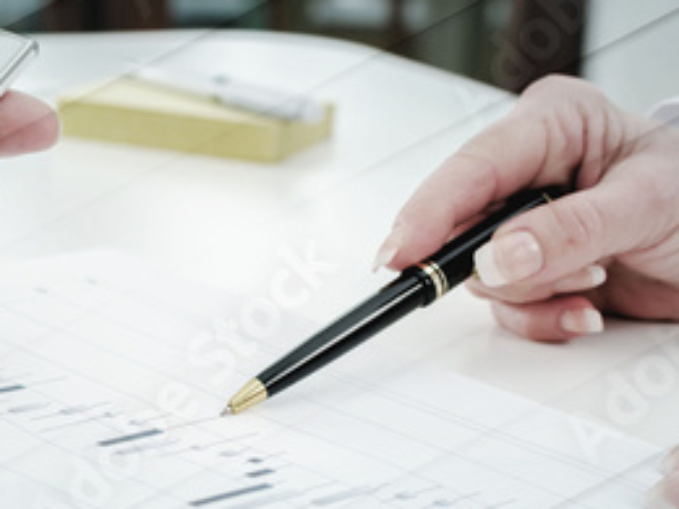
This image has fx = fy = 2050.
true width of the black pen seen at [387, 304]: 10 mm
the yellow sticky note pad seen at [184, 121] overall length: 115 mm
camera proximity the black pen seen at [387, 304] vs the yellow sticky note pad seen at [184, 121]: The black pen
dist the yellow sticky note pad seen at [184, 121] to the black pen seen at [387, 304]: 233 mm
